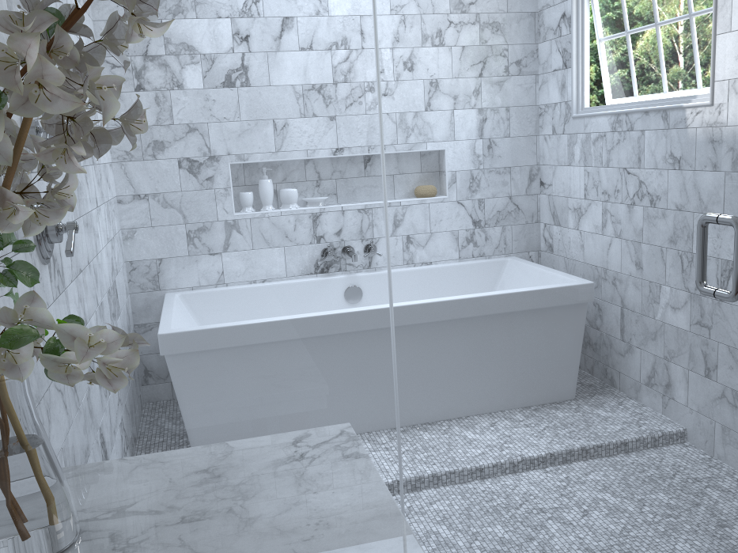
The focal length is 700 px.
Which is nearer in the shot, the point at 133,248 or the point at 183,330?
the point at 183,330

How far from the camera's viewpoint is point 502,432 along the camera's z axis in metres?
4.04

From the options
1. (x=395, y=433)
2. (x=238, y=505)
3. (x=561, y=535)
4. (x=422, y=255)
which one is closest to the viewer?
(x=238, y=505)

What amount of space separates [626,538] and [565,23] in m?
3.87

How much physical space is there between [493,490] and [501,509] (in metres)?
0.15

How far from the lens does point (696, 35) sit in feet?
15.7

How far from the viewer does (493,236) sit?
531 centimetres

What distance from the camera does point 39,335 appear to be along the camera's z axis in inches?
30.9

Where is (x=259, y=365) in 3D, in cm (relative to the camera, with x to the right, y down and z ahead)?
(-70, 56, 443)

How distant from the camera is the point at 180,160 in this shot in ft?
18.0

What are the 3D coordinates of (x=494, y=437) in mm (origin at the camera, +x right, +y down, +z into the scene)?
(720, 923, 3996)

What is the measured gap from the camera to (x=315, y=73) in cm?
559

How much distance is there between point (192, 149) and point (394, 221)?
66.1 inches

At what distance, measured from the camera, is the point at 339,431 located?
120cm

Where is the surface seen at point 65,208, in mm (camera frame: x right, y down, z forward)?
(-363, -81, 842)

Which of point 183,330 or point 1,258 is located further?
point 183,330

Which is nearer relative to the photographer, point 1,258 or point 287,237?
point 1,258

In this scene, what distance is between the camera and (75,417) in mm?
3820

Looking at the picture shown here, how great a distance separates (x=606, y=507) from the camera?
3482mm

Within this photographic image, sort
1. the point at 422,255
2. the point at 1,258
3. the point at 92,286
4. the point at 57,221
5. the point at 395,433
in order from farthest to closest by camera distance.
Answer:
the point at 422,255
the point at 92,286
the point at 395,433
the point at 1,258
the point at 57,221

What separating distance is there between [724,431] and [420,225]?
248cm

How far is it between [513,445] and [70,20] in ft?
11.8

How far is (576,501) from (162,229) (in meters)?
3.56
